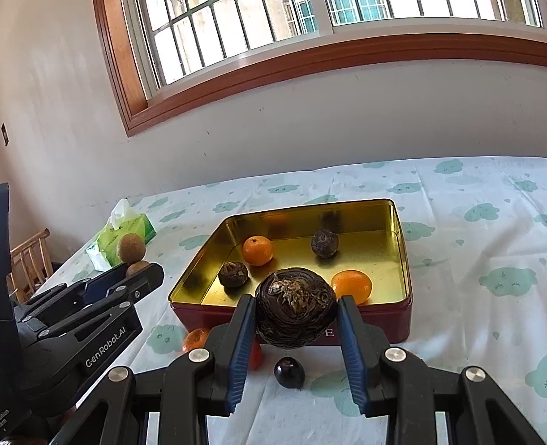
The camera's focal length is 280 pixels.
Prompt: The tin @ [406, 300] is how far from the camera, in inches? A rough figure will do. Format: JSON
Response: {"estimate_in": 7}

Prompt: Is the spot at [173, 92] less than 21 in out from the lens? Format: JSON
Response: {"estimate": false}

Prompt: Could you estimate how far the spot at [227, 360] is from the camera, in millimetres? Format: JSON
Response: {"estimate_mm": 76}

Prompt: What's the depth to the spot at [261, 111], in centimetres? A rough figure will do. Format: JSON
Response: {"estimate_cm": 73}

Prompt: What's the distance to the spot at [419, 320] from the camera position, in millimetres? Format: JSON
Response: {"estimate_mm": 219}

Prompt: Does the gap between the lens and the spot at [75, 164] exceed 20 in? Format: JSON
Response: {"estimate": true}

